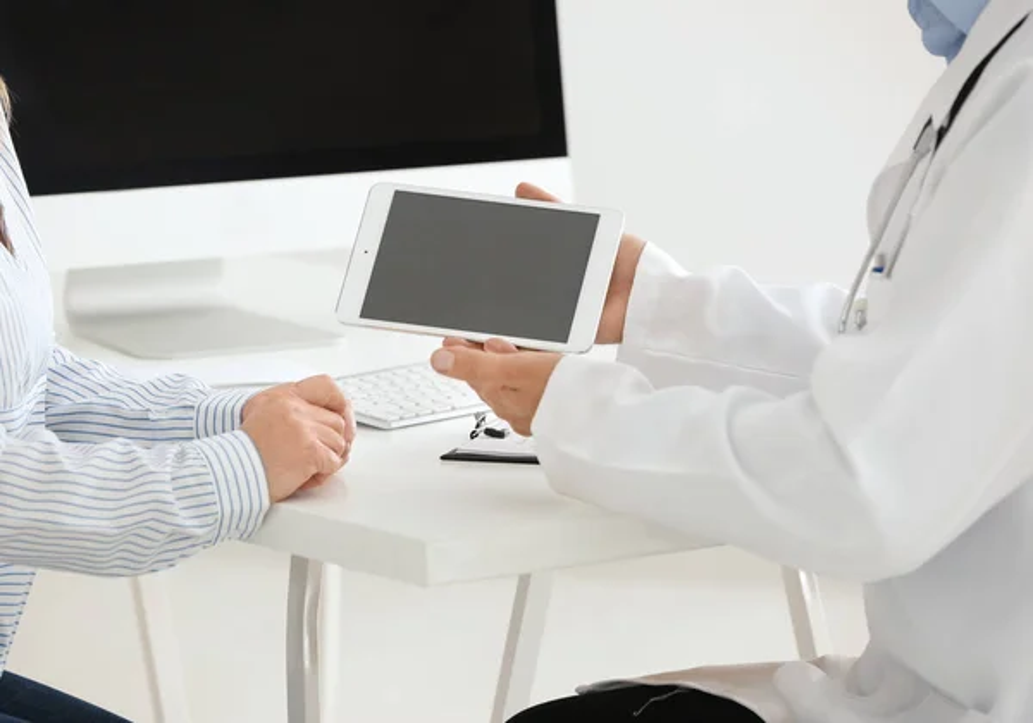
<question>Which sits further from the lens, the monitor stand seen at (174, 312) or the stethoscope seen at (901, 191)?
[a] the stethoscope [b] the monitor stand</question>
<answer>b</answer>
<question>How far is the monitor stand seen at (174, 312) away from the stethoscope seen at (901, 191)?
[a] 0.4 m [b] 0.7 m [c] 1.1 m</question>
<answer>c</answer>
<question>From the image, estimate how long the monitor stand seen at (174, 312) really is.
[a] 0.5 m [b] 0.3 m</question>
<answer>b</answer>
